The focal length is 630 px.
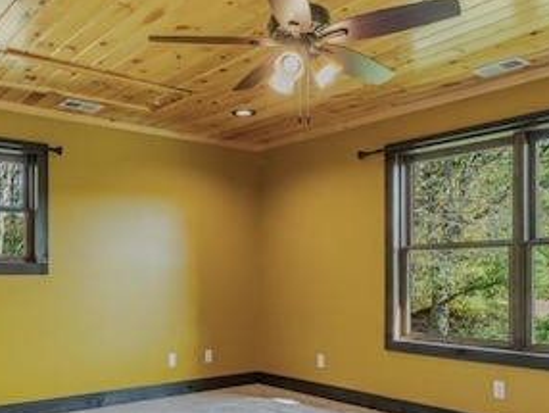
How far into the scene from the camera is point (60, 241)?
194 inches

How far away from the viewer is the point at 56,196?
16.2ft

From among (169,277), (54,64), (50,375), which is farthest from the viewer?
(169,277)

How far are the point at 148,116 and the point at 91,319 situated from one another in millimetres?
1750

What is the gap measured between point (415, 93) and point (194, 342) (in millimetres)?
2853

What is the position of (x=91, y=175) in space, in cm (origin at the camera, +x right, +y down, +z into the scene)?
(-153, -24, 518)

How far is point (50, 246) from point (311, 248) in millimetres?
2297

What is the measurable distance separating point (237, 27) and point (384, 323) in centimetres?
267

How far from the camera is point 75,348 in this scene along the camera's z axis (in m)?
4.94

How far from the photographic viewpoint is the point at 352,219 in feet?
17.8

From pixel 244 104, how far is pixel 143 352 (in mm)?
2264

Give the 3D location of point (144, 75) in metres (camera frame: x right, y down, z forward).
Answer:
(-0.87, -0.85, 4.26)

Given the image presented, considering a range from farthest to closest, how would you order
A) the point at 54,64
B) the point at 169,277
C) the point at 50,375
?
the point at 169,277, the point at 50,375, the point at 54,64

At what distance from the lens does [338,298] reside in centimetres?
549

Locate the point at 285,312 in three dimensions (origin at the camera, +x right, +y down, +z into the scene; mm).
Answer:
(87, 1014, 5968)

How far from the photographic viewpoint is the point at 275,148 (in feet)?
20.6

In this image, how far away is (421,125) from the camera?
503cm

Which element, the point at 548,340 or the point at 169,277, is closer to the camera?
the point at 548,340

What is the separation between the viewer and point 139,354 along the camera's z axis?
210 inches

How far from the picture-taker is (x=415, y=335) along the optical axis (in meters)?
5.01

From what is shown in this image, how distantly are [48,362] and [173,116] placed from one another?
2.24 metres

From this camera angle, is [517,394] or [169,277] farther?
[169,277]

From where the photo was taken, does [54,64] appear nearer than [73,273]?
Yes
